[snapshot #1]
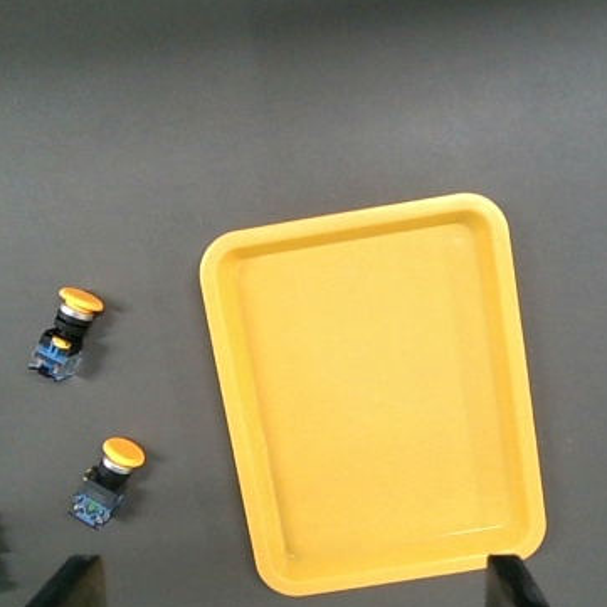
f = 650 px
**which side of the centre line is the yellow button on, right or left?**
left

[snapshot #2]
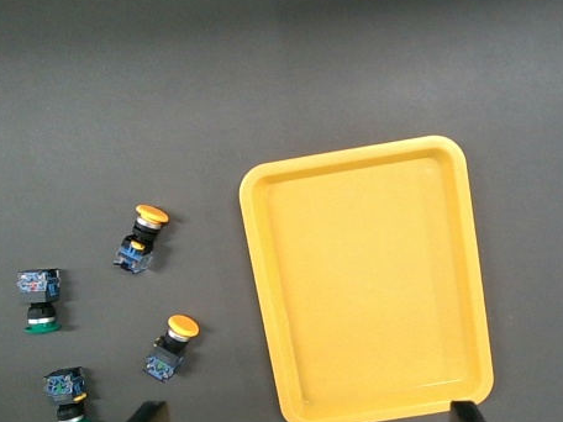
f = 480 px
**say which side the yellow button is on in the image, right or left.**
left

